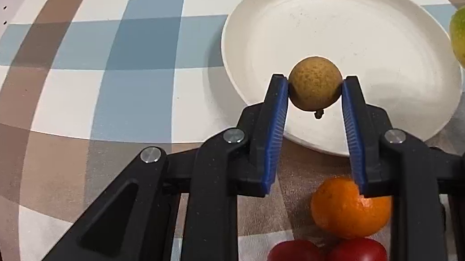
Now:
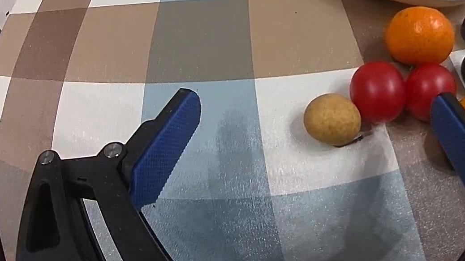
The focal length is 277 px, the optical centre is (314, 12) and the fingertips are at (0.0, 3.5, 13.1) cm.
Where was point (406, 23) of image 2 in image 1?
[329, 202]
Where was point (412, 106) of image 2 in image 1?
out of view
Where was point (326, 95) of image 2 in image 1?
out of view
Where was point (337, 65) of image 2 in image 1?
[258, 229]
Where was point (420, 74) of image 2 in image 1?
[344, 250]
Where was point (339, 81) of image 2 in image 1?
[256, 254]
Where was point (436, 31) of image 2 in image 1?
[363, 211]
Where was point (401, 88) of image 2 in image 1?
out of view
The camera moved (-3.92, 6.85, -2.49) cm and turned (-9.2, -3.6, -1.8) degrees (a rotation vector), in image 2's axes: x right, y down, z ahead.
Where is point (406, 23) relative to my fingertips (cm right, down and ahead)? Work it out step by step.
Match in image 1: (329, 202)
Lens distortion: too large to triangulate
Depth by eye ~ 14.6 cm
Right of the camera ~ 5.0 cm
Down from the camera ~ 0.6 cm
From the fingertips = (right, down, depth) - fingertips = (5.0, 0.6, 14.6) - (0.0, 3.5, 13.1) = (5.0, -2.9, 1.5) cm
Would closing now pinch that exact spot? no
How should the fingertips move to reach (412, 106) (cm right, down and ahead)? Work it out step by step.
Match in image 1: out of view, so can't triangulate
Depth by eye ~ 12.9 cm
Right of the camera ~ 5.0 cm
Down from the camera ~ 4.8 cm
From the fingertips = (right, down, depth) - fingertips = (5.0, 4.8, 12.9) - (0.0, 3.5, 13.1) = (5.0, 1.3, -0.2) cm
Would closing now pinch that exact spot? no
